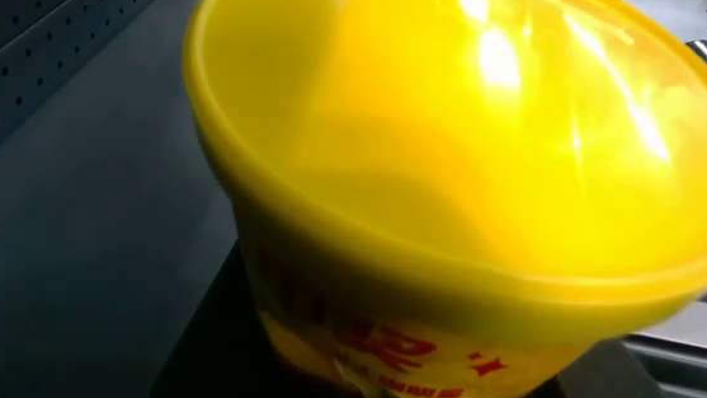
Checking pixel [43, 188] against pixel [47, 9], the one with less depth is pixel [43, 188].
The distance between the lens and pixel [53, 317] is 224 millimeters.
Pixel [36, 1] lies at roughly 315 millimeters from the camera.
Taking depth into account, pixel [42, 291] and pixel [92, 103] are 177 millimeters apart.
From where the picture was taken, pixel [178, 261] is about 259 millimeters away.
The z-distance from the camera to pixel [92, 103] is 344 millimeters.
Seen from the camera, pixel [42, 291] lies at a depth of 233 millimeters.
